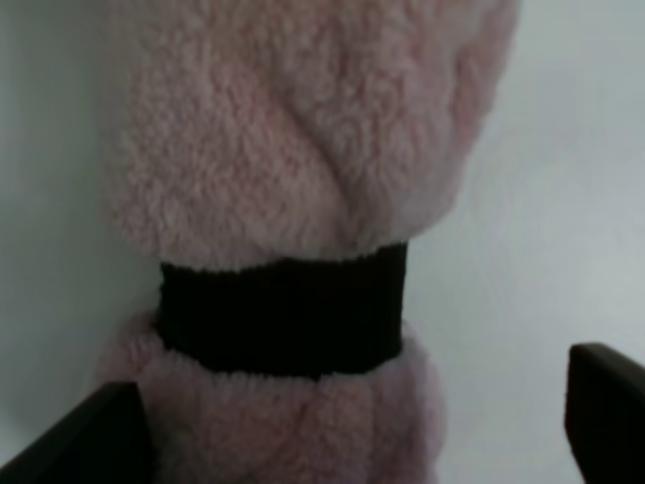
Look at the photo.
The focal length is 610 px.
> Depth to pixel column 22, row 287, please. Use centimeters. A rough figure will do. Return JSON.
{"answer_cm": 16}
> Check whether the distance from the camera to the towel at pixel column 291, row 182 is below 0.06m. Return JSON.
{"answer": false}
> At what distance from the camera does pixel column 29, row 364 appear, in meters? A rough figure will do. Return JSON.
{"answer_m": 0.16}
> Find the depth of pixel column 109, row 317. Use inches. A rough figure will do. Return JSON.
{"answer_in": 6}
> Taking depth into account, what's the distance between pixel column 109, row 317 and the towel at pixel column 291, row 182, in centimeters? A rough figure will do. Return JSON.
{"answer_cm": 8}
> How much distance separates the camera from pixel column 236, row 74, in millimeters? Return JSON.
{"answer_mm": 91}
